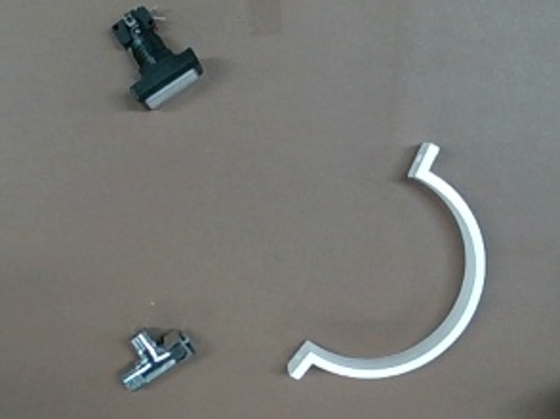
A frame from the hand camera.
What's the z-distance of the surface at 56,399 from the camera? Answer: That's 54.5 cm.
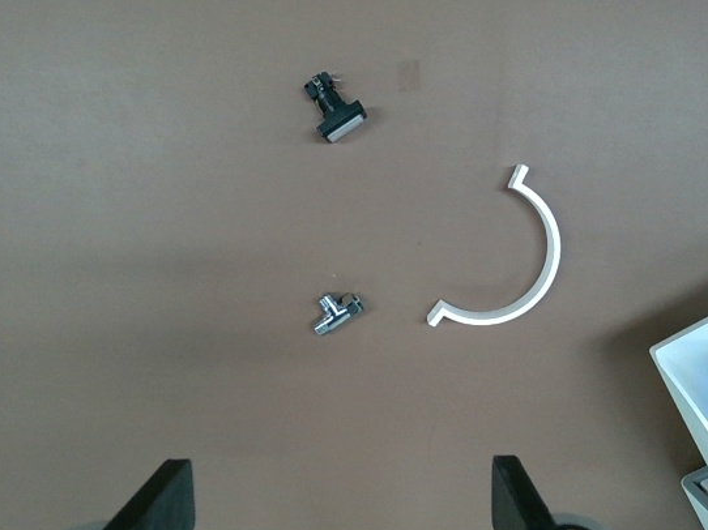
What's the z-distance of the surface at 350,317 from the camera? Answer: That's 56.5 cm.
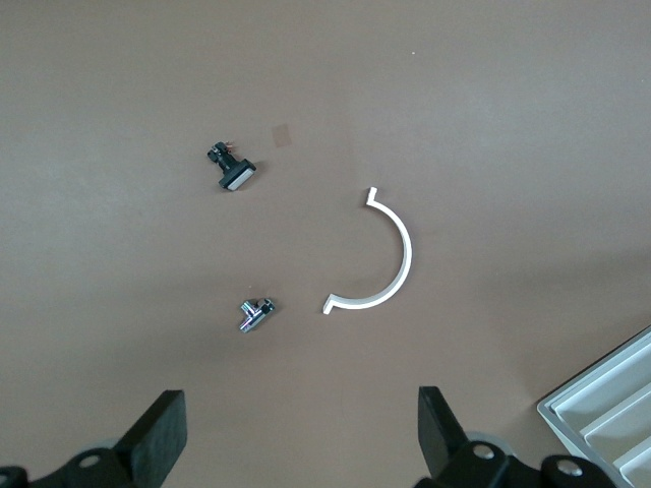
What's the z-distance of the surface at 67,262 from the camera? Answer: That's 57.9 cm.
